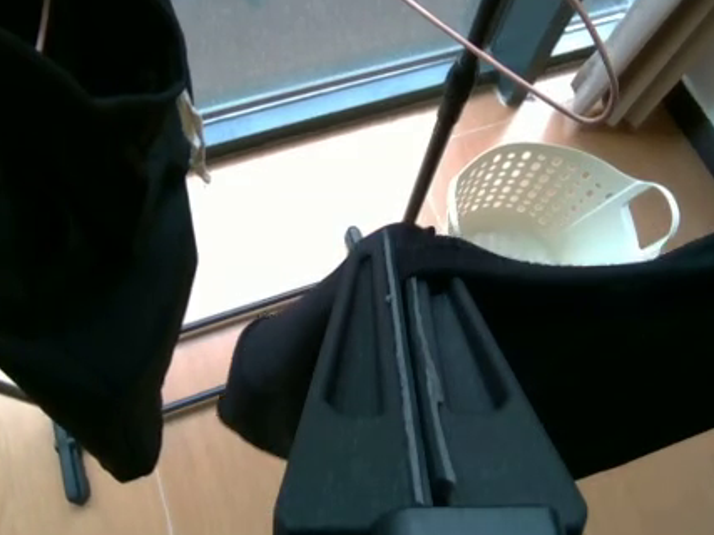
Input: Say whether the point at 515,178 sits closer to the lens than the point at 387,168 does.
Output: yes
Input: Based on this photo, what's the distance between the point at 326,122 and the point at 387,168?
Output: roughly 0.7 feet
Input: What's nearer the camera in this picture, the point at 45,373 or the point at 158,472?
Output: the point at 45,373
